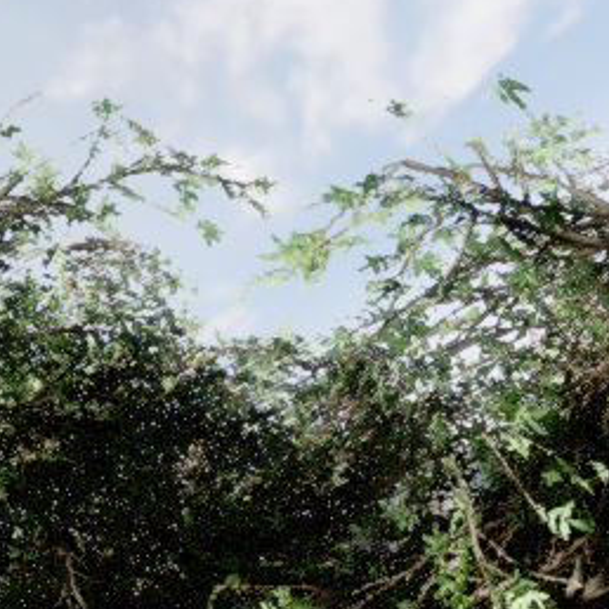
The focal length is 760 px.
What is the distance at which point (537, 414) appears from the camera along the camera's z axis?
2581 mm

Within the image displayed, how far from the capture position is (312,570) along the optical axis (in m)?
3.44

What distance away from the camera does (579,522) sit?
7.80 feet

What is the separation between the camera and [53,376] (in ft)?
13.1

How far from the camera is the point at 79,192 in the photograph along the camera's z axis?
3.37 meters
